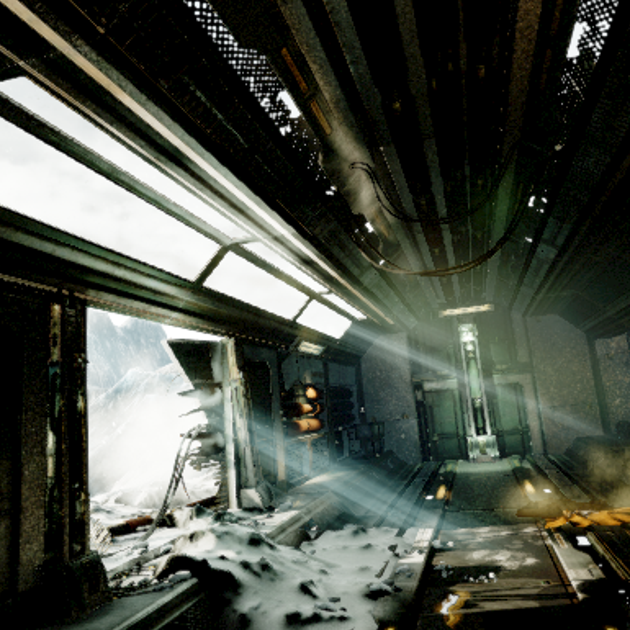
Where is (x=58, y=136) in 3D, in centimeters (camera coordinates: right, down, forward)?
(-189, -133, 399)

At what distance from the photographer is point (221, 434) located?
28.2 ft

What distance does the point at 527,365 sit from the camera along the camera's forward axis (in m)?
15.3

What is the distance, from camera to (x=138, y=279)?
5.79 metres

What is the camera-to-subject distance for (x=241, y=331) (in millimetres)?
8633

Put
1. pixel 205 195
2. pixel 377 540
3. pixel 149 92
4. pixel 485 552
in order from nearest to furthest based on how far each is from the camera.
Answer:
pixel 149 92 → pixel 205 195 → pixel 485 552 → pixel 377 540

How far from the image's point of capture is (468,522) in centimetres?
791

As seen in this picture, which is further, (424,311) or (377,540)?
(424,311)

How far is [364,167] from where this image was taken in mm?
6265

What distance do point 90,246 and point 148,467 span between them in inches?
652

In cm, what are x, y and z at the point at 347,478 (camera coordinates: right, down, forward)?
(70, 336, 1084)

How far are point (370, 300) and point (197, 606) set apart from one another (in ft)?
23.8

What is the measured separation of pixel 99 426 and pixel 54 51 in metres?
22.6

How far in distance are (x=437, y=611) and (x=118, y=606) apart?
9.11 feet

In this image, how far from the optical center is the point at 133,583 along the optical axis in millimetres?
5110

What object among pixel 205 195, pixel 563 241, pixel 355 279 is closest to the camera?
pixel 205 195

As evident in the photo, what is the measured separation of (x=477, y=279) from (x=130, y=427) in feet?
50.4

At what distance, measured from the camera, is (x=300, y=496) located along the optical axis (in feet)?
30.1

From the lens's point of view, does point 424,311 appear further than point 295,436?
Yes

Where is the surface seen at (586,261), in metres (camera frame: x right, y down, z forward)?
(4.87, -0.97, 9.02)

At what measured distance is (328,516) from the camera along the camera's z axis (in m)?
8.46

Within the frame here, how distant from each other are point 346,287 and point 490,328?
25.9ft
